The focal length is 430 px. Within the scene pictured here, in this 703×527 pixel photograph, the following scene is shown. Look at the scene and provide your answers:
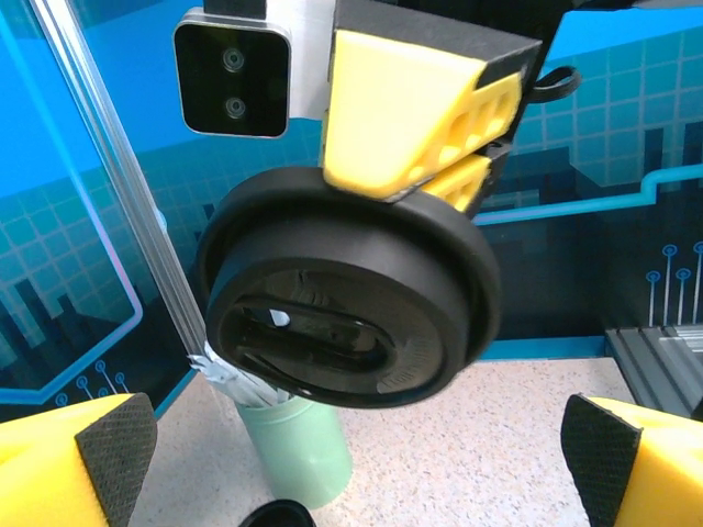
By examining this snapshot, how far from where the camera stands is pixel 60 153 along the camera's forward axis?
2.068 feet

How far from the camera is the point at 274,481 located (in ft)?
1.613

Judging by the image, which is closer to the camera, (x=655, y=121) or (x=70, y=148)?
(x=655, y=121)

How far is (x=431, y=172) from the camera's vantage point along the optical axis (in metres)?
0.102

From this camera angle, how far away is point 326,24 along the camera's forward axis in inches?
6.35

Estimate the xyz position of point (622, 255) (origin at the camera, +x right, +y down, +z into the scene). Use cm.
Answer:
(38.5, -1.1, 60.2)

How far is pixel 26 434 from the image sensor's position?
7.2 cm

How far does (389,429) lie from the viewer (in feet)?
1.891

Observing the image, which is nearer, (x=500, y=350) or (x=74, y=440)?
(x=74, y=440)

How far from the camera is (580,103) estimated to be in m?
0.538

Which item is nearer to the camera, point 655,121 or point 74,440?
point 74,440

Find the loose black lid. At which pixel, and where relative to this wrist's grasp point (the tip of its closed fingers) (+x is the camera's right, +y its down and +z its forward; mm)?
(352, 307), offset (-1, -23, 11)

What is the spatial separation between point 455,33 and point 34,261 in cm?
66.4

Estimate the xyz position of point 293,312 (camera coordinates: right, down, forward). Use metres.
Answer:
(-0.014, 0.012, 0.106)

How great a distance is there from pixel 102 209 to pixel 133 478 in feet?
2.346

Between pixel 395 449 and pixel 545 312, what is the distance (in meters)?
0.320

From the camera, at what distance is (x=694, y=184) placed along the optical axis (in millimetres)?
544

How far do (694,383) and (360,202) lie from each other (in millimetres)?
629
